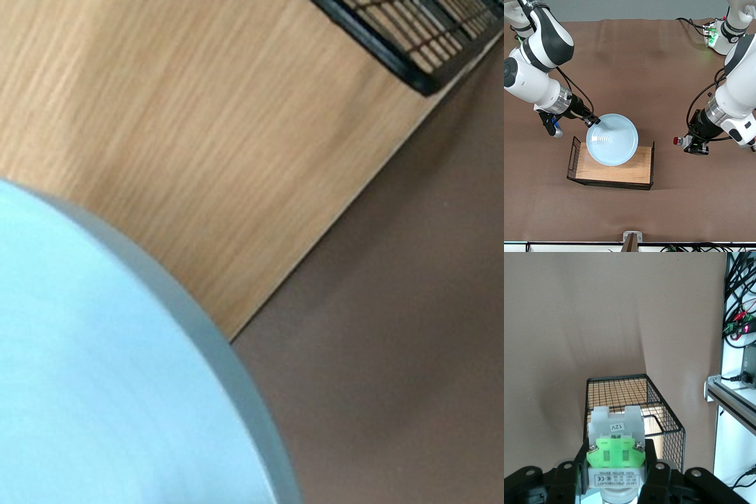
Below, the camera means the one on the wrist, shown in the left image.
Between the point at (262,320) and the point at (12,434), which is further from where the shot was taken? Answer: point at (262,320)
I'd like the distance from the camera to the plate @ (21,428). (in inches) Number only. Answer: 7.6
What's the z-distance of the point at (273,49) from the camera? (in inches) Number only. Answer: 9.4
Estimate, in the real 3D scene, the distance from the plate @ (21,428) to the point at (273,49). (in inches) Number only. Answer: 5.5
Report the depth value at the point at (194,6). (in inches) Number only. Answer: 9.6
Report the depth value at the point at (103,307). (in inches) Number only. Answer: 6.5
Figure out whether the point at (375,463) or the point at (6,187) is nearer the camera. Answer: point at (6,187)
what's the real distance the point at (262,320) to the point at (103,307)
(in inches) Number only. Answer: 12.0
